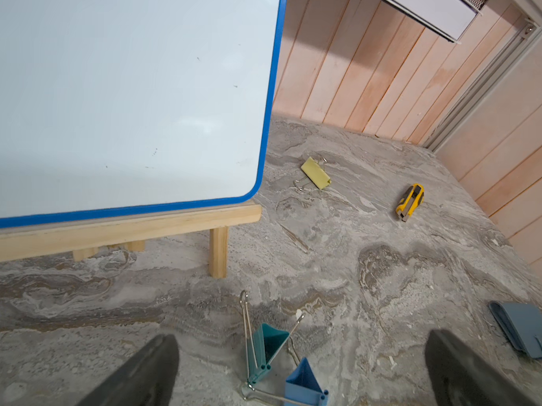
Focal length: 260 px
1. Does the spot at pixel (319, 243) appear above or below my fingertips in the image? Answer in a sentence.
In the image, the spot at pixel (319, 243) is above the fingertips.
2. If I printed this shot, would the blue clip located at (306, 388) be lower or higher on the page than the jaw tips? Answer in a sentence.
The blue clip located at (306, 388) is lower in the shot.
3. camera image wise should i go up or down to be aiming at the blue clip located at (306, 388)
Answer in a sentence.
Seen from the hand camera, aiming at the blue clip located at (306, 388) calls for a shift down.
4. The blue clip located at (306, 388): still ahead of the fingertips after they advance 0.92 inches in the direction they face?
yes
